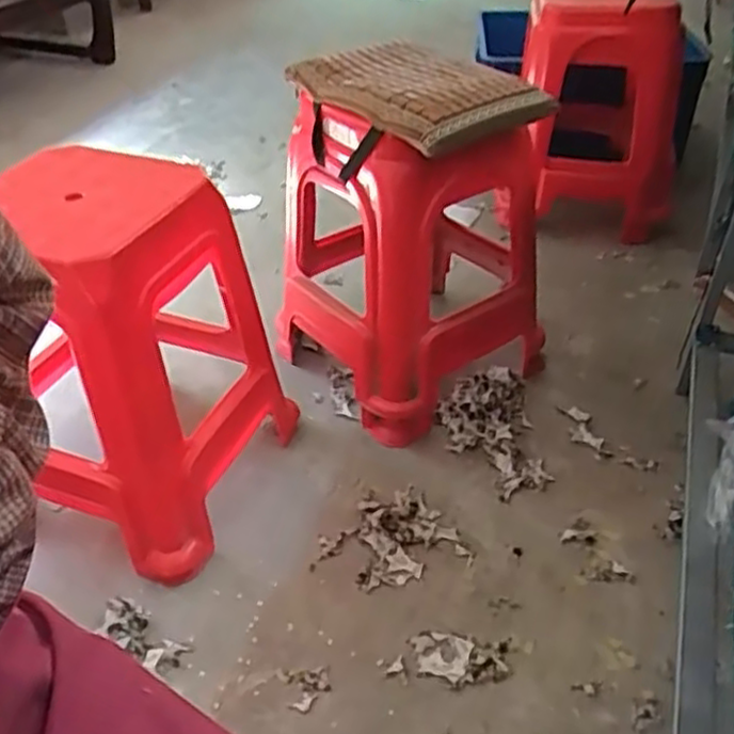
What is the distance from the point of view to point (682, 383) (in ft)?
4.58

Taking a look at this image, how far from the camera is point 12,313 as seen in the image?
0.31m

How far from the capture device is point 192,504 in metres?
1.07

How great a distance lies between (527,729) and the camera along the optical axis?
3.050ft

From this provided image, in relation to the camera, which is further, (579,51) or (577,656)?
(579,51)

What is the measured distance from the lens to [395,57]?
1193 millimetres

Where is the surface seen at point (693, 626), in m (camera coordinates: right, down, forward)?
(0.380, 0.302, 0.891)

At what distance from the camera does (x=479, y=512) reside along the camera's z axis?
1182mm

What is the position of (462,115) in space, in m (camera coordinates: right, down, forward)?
(0.138, -0.363, 1.108)

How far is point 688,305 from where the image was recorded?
153.2 centimetres

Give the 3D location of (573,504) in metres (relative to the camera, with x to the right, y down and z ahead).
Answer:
(0.327, 0.217, 1.216)

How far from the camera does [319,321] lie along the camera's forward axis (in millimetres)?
1360

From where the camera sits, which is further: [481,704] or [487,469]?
[487,469]

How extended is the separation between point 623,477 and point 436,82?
69.6 cm

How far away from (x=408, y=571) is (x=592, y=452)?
0.41 m

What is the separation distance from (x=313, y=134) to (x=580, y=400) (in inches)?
26.44

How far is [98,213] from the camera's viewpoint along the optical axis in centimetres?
116.1

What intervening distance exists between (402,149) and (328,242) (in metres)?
0.45

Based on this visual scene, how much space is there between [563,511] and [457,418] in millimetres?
250

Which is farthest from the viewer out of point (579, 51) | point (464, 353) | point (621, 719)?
point (579, 51)

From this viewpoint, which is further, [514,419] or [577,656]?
[514,419]

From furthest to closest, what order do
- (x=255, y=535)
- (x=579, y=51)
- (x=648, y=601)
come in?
(x=579, y=51), (x=255, y=535), (x=648, y=601)

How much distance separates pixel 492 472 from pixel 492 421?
96mm
